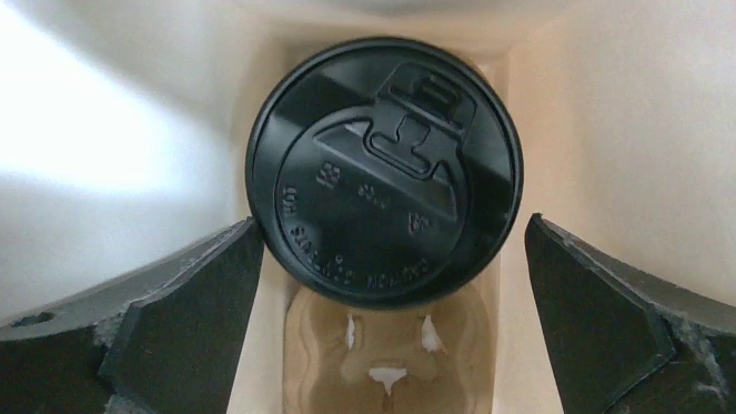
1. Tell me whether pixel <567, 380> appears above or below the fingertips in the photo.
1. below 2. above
1
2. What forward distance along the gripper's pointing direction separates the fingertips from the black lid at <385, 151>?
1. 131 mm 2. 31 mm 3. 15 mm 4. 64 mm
3
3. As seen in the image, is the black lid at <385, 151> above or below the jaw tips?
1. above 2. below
1
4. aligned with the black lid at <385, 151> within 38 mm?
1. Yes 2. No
1
